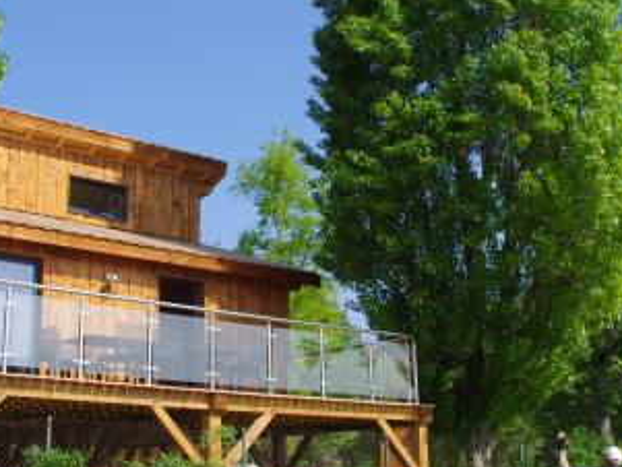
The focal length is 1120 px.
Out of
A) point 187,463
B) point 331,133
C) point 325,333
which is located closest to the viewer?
point 187,463

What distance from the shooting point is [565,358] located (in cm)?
1983

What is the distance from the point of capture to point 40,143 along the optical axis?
20362 millimetres

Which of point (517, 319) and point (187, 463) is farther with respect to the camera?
point (517, 319)

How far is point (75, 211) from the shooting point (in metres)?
20.6

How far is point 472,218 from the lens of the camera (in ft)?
63.4

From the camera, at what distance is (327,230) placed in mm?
20917

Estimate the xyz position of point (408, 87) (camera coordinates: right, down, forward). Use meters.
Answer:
(1.79, -2.69, 20.72)

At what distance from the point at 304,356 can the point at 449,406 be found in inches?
143

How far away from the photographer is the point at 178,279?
19.6m

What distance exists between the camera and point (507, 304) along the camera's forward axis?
19.5m

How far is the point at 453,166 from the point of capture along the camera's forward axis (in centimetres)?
1999

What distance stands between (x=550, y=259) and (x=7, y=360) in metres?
9.20

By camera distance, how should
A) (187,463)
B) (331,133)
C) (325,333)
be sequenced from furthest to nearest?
(331,133)
(325,333)
(187,463)

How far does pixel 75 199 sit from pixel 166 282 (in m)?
2.71

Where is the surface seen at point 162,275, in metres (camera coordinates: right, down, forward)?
(-2.58, 0.74, 19.36)

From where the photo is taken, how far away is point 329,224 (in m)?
20.9

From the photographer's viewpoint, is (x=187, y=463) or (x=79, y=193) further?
(x=79, y=193)

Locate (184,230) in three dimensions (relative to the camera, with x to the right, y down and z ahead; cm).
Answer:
(-250, -6, 2215)

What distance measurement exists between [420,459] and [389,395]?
3.83ft

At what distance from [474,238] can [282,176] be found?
52.2ft

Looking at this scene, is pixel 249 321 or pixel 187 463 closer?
pixel 187 463

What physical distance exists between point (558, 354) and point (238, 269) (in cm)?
582
